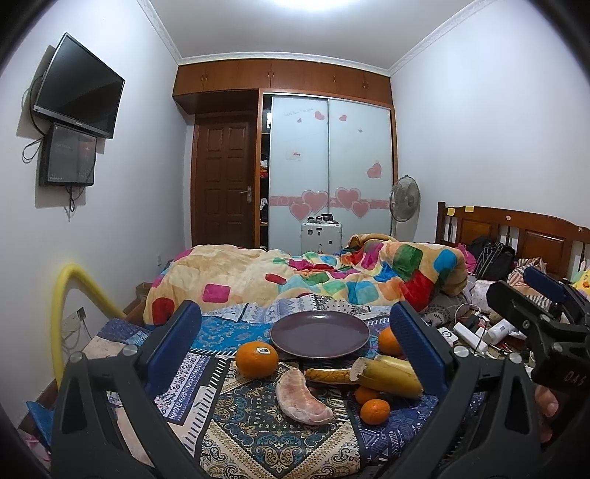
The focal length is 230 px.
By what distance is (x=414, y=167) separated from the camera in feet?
6.47

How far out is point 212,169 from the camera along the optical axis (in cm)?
265.6

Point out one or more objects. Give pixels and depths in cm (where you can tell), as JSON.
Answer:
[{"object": "quilt", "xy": [295, 276], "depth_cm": 82.7}, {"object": "pomelo segment", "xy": [301, 399], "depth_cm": 23.0}, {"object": "patterned cloth", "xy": [258, 435]}, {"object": "purple plate", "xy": [320, 334], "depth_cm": 42.5}, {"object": "stickered orange", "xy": [256, 359], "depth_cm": 28.9}]

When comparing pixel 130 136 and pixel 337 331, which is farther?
pixel 130 136

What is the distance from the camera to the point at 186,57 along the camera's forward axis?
174.4 centimetres

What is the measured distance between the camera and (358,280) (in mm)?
843

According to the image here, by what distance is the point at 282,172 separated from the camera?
2.21m

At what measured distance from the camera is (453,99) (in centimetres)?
123.6

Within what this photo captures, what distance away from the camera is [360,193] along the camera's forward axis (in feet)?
7.54

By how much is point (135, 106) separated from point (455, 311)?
2.41m

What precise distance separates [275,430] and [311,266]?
976 millimetres

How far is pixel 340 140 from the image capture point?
2199 mm

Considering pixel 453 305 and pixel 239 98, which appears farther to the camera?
pixel 239 98

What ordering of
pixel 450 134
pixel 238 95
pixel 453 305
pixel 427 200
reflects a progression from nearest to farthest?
pixel 453 305
pixel 450 134
pixel 427 200
pixel 238 95

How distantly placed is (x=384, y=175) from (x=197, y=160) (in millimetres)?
2285

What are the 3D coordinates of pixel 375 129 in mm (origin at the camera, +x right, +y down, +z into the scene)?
(894, -1212, 2211)

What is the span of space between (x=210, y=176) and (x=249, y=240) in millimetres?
965

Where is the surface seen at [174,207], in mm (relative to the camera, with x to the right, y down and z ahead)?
(-1413, -347, 2356)
